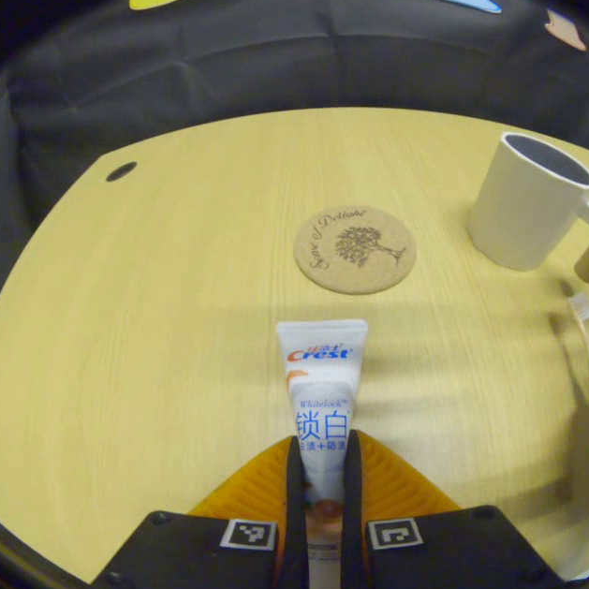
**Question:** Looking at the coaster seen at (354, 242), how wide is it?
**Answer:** 9.9 cm

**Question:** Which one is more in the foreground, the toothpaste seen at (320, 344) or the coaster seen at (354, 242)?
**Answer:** The toothpaste

